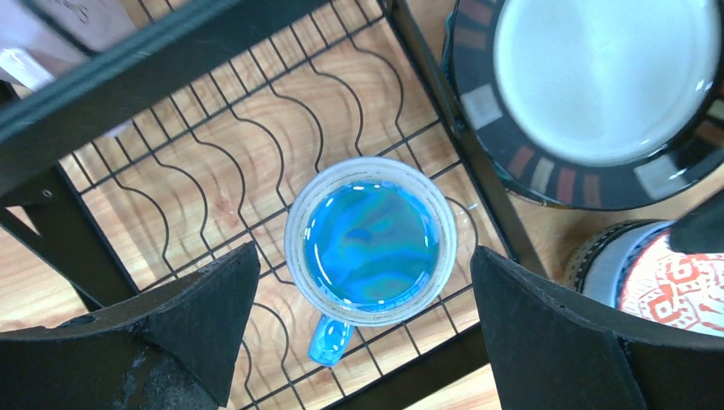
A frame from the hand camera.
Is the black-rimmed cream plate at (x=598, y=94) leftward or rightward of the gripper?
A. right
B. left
A. right
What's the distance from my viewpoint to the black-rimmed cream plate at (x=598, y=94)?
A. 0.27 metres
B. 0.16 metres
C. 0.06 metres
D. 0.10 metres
A. 0.27 metres
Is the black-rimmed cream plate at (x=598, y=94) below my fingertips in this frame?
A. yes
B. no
B. no
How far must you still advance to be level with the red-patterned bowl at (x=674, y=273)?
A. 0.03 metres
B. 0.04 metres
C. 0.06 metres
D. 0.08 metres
B. 0.04 metres
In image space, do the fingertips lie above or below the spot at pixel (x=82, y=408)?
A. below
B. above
B. above
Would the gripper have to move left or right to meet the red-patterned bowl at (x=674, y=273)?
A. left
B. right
B. right
